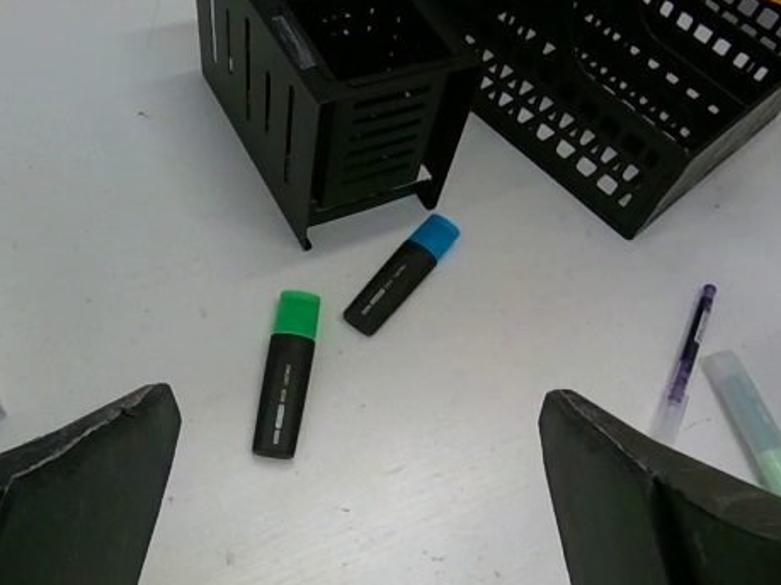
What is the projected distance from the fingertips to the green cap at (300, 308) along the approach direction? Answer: Still 0.188 meters.
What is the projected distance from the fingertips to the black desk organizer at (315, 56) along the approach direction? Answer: Still 0.262 meters.
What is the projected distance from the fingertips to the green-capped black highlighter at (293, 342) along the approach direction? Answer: Still 0.163 meters.
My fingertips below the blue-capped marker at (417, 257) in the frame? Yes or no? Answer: Yes.
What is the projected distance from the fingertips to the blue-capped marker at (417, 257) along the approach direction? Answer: Still 0.238 meters.
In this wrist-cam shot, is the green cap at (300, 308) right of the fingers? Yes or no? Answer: no
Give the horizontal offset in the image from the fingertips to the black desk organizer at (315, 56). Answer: I'd say 0.032 meters left.
